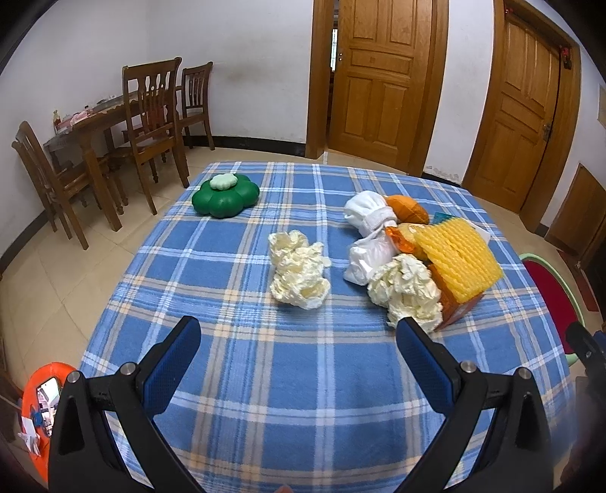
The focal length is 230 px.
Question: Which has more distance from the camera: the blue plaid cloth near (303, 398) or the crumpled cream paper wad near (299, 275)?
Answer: the crumpled cream paper wad

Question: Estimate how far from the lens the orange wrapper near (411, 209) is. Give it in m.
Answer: I'd say 0.241 metres.

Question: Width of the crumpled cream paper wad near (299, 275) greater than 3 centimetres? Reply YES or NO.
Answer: YES

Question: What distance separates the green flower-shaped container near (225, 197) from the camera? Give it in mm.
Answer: I'd estimate 285 millimetres.

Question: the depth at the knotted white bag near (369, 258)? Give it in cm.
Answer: Around 20.4 centimetres.

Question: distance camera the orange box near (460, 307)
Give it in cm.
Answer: Somewhere near 15.5 centimetres.

